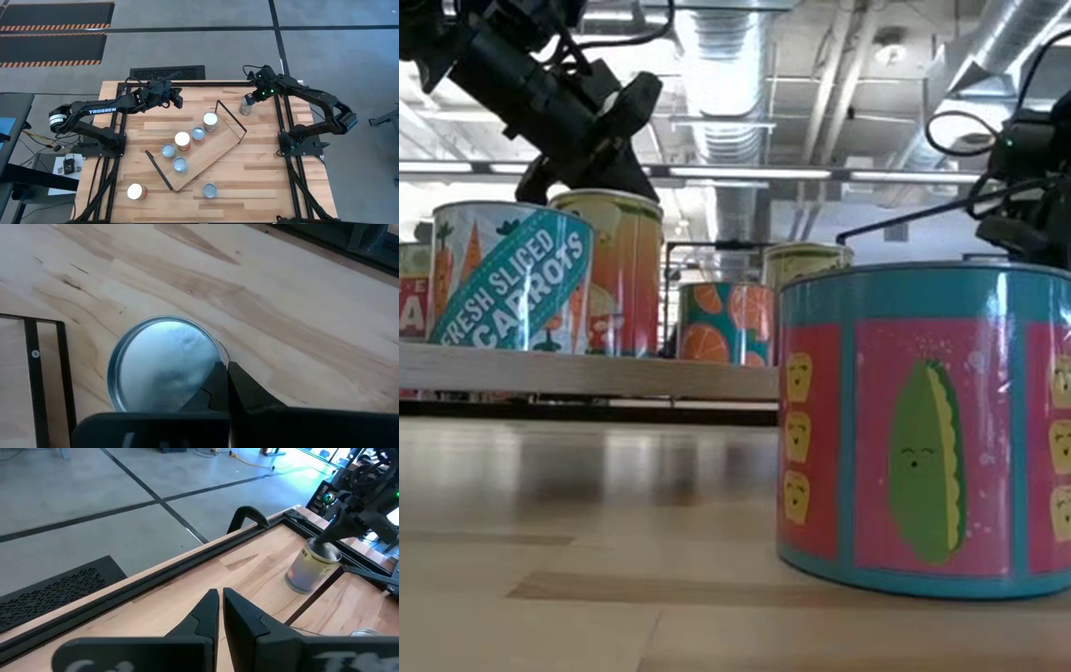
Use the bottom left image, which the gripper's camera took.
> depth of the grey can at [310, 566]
About 0.389 m.
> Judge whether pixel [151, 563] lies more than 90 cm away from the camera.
Yep
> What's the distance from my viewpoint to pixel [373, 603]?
About 0.458 m.
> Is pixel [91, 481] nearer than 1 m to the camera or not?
Nope
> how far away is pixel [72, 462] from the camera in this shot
2.373 m.
